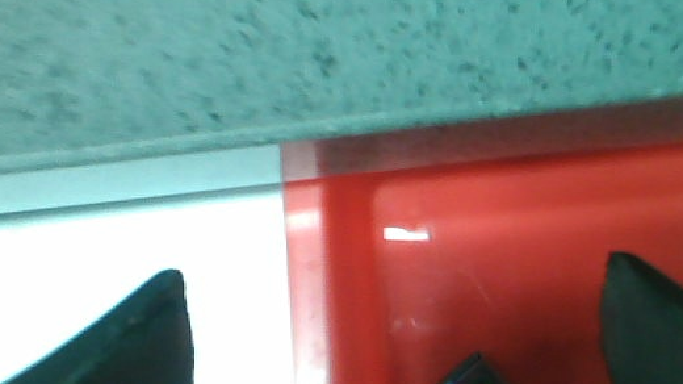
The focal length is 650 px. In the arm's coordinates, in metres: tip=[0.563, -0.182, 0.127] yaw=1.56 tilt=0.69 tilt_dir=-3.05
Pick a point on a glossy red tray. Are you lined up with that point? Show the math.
Glossy red tray: at (422, 268)
Going straight down, the gripper lands at: (432, 330)
Offset right in the image: about -0.002 m
Offset up in the image: about 0.019 m
Image right, in the arm's axes = (cos(yaw), sin(yaw)) = (cos(1.56), sin(1.56)) = (0.011, 1.000)
Image up, in the arm's axes = (-sin(yaw), cos(yaw)) = (-1.000, 0.011)
Move = offset right * image right + offset up * image up = -0.002 * (0.011, 1.000) + 0.019 * (-1.000, 0.011) = (-0.019, -0.002) m
New position = tip + move = (0.563, -0.182) + (-0.019, -0.002) = (0.544, -0.184) m
Distance to move = sqrt((-0.019)^2 + (-0.002)^2) = 0.019 m
Lined up (within 0.02 m)? 0.019 < 0.02, so yes
